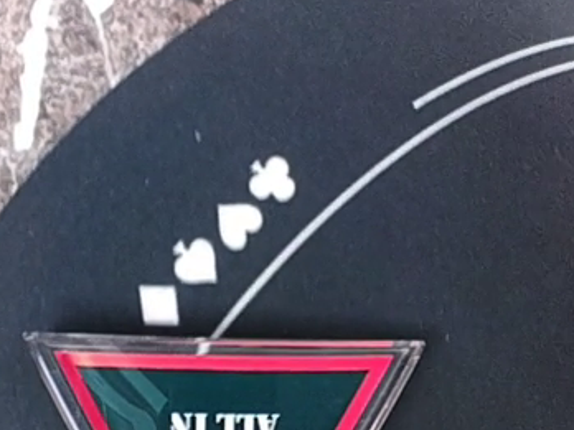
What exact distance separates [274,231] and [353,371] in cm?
3.1

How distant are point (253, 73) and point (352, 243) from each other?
0.137ft

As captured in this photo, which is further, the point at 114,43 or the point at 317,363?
the point at 114,43

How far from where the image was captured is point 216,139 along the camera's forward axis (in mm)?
113

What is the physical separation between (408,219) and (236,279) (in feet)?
0.12

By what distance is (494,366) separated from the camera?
0.342 ft

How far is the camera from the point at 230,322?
0.10 meters

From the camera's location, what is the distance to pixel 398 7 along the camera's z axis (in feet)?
0.42

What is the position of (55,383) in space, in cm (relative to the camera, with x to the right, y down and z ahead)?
(-4.1, 2.9, 9.0)

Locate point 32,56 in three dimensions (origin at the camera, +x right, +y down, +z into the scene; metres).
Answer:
(-0.058, -0.038, 0.119)

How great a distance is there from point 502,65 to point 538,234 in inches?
1.62

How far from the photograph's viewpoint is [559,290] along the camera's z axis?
0.11 m

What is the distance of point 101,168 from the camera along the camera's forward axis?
0.359 ft

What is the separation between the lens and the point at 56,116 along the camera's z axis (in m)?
0.11

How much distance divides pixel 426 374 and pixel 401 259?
0.02 m

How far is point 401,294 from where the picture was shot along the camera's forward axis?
4.21 inches

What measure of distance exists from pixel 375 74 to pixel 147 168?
0.173ft

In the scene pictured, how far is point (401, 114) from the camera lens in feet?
0.39

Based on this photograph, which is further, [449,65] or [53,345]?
[449,65]

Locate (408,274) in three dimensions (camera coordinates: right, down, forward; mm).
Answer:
(24, 11, 108)

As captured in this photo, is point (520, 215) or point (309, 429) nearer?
point (309, 429)
